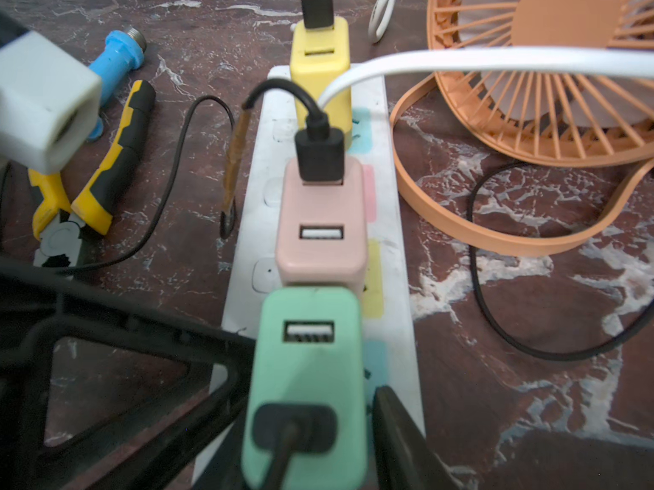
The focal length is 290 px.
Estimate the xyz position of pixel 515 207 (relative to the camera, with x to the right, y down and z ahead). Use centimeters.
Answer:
(11.2, -2.1, 17.2)

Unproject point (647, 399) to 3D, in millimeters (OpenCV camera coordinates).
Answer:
(138, 62, 127)

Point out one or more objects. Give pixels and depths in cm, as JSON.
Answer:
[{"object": "white power strip", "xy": [394, 260], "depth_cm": 12.5}]

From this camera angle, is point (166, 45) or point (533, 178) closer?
point (533, 178)

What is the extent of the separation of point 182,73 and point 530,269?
0.295 metres

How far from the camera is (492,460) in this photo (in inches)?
4.70

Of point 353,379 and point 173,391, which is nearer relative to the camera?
point 353,379

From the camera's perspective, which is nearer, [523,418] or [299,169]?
[299,169]

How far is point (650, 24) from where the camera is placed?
106mm

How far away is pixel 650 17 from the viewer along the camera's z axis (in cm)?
10.8

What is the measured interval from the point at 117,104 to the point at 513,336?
1.034 ft

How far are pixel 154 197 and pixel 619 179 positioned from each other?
0.293 m

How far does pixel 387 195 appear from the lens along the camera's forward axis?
0.457 feet

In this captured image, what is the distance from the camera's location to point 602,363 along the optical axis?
134 mm

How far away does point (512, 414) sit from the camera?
126mm

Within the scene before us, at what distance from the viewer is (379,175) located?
0.475 ft

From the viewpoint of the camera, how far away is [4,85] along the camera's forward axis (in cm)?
7.7

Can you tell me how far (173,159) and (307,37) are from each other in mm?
129
